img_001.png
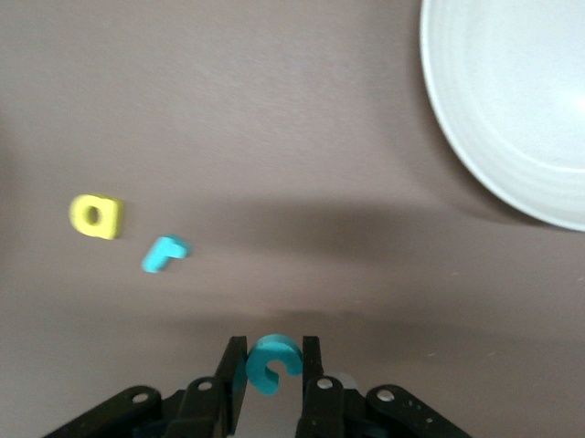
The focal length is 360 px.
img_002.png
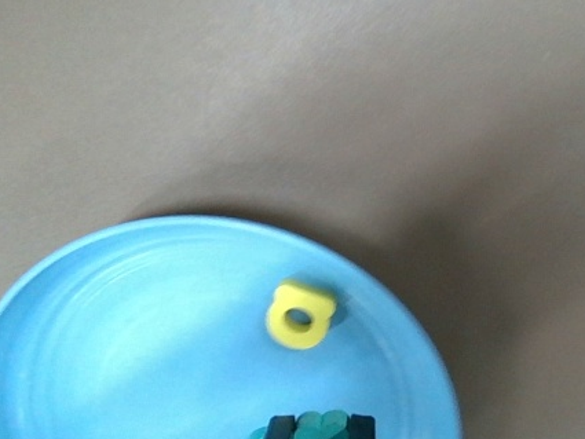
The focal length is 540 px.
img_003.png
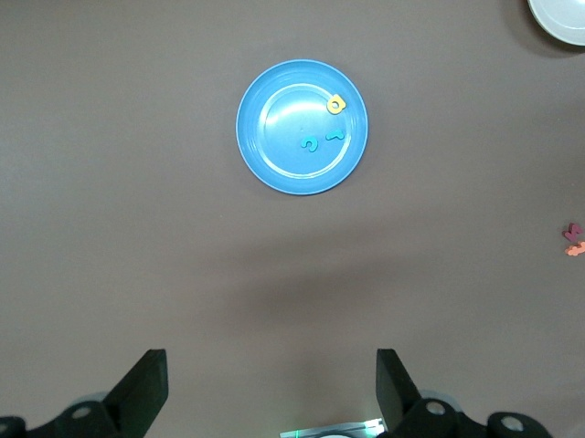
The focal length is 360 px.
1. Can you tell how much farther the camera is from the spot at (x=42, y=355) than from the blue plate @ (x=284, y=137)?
9.2 centimeters
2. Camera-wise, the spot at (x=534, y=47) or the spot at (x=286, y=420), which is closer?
the spot at (x=534, y=47)
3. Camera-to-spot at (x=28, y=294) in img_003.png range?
61.7 centimeters
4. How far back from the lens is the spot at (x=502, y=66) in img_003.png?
52.9 centimeters
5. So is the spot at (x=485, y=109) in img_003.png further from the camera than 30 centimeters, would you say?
yes
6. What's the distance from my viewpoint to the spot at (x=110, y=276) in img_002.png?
21.4 centimeters
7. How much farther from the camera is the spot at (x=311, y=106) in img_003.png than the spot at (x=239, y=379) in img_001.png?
39.6 centimeters
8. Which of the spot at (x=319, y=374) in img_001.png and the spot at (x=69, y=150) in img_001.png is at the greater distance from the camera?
the spot at (x=69, y=150) in img_001.png
